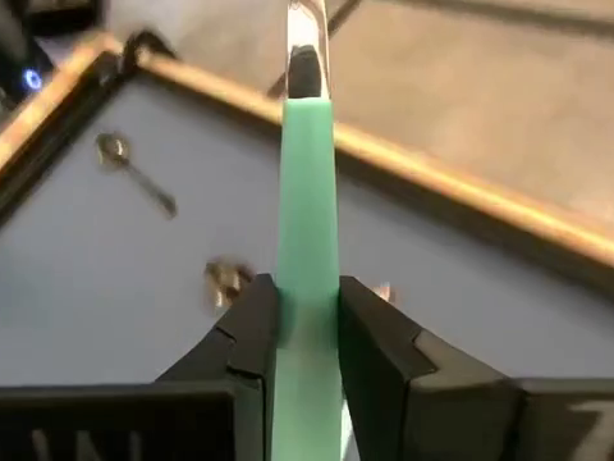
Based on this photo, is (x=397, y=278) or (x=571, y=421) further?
(x=397, y=278)

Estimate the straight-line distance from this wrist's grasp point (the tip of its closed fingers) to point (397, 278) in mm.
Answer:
216

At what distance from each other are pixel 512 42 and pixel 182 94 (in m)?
1.338

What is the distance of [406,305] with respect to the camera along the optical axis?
12.00 inches

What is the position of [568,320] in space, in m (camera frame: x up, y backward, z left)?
(-0.056, -0.269, -0.162)

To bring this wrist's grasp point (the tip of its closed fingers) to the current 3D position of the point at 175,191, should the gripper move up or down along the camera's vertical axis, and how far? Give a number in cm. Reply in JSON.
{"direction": "up", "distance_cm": 6.0}

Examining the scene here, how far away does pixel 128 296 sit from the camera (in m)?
0.392

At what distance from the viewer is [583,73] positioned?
130.2 centimetres

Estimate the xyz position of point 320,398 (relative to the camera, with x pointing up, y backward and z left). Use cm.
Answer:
(-3.8, -9.4, -0.3)

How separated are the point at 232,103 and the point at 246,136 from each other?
45mm

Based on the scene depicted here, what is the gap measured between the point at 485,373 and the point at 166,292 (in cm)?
35.4

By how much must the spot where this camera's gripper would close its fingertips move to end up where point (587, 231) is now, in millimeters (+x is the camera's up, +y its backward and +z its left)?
(18, -170, -177)

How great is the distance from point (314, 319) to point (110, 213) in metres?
0.423

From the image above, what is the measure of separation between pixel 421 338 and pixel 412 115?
4.789 feet

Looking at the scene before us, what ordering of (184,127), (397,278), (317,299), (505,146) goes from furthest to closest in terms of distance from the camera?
1. (505,146)
2. (184,127)
3. (397,278)
4. (317,299)

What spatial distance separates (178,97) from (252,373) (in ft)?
1.631

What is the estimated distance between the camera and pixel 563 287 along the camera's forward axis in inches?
10.95

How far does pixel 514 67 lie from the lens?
1390 mm

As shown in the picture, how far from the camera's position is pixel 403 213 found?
33.6 cm

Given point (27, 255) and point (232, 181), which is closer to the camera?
point (232, 181)

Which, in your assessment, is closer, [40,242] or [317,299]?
[317,299]

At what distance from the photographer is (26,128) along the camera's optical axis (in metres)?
0.554

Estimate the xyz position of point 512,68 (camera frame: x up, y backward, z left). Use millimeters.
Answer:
(524, -1391, -661)

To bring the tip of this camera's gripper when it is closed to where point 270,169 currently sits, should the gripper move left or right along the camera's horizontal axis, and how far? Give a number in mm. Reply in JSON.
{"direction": "left", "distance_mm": 38}

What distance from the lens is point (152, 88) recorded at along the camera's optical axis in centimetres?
52.2

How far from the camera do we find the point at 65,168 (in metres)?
0.518

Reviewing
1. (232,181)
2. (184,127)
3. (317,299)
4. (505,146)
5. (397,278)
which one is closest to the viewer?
(317,299)
